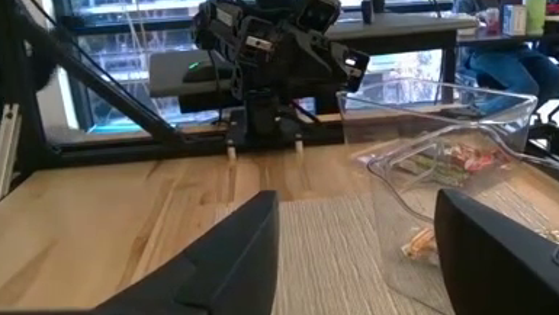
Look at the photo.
pixel (497,279) camera distance (m) = 0.073
est. distance pixel (497,80) to pixel (497,279) (m) = 2.865
measured depth of pixel (478,10) (m) = 2.670
